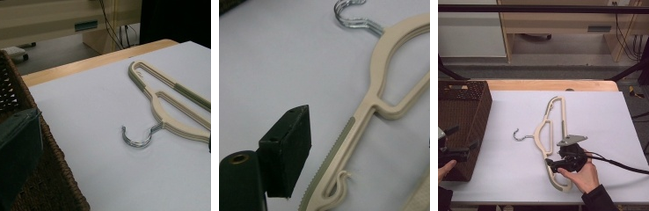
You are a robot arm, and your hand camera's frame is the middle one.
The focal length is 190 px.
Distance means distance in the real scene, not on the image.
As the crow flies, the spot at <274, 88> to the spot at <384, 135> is 127 millimetres.
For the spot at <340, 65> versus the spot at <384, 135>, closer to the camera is the spot at <384, 135>.
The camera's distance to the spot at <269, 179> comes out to 73 millimetres.
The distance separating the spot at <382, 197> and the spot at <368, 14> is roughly 212 millimetres.
